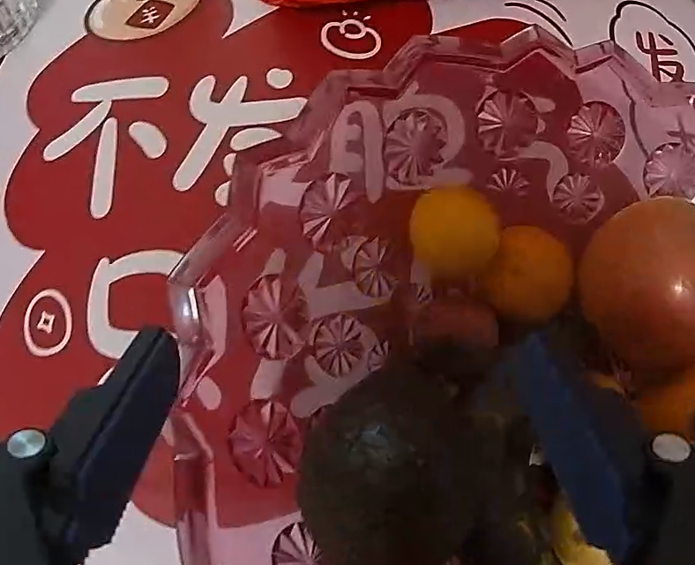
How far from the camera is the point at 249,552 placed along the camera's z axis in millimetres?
141

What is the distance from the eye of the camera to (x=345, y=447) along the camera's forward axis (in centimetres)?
14.1

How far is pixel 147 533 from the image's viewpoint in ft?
0.637

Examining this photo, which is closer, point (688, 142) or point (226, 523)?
point (226, 523)

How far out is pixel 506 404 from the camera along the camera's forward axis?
0.187 metres

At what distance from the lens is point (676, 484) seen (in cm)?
6.8

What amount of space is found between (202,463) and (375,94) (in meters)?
0.136

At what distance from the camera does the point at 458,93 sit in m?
0.199

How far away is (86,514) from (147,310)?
0.526 feet

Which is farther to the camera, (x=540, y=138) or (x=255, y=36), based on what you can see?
(x=255, y=36)

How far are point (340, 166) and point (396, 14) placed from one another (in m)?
0.146

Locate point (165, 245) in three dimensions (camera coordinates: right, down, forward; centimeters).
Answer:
(-8.1, -1.5, 23.1)

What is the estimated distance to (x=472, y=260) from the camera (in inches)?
7.72

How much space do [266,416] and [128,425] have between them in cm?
8.1

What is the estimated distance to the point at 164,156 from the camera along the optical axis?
244 millimetres

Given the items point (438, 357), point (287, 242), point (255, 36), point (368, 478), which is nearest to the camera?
point (368, 478)

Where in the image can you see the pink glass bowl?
(523, 74)

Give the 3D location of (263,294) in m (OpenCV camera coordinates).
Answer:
(-0.027, 0.004, 0.173)
